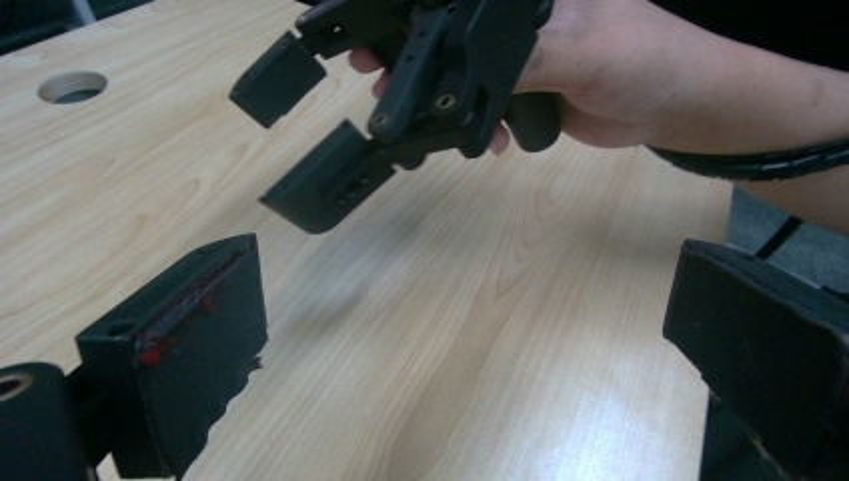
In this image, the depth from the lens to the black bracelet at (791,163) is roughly 20.3 cm.
